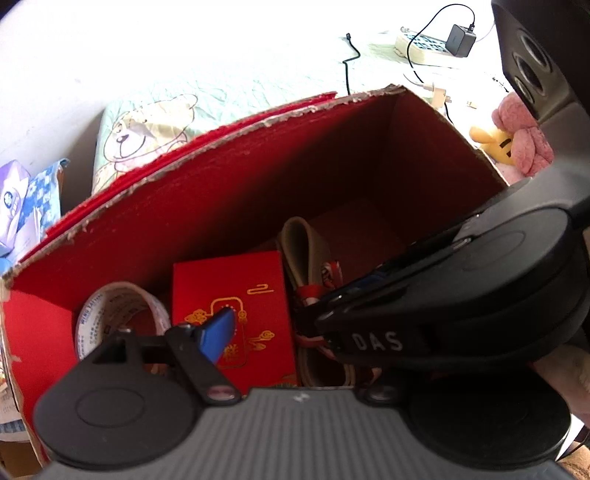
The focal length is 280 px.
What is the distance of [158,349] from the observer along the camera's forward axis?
3.49 inches

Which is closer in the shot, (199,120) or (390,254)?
(390,254)

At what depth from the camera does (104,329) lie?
169 mm

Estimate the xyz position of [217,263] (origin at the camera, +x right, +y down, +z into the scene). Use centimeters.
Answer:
(-6.0, 1.2, 18.3)

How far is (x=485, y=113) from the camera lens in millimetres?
352

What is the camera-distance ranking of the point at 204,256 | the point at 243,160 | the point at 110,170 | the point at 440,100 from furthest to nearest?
the point at 440,100 → the point at 110,170 → the point at 204,256 → the point at 243,160

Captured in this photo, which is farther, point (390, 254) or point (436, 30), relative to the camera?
point (436, 30)

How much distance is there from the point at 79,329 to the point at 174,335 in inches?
4.88

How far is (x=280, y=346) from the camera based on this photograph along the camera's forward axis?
0.527ft

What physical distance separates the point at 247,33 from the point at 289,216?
396mm

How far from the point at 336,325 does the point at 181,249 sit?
5.26 inches

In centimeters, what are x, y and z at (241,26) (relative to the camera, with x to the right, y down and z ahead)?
(-10.9, -38.1, 35.6)

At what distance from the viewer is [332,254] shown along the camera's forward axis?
0.23m

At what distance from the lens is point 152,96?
0.34m

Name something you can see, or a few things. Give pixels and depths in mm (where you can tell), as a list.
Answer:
- pink plush toy (516, 136): 193 mm
- tape roll (110, 306): 168 mm
- dark speaker (530, 55)
- bear-print cloth (147, 122): 312 mm

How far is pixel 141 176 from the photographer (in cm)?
11.4

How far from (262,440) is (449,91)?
0.52 meters

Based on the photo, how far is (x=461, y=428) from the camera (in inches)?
1.54
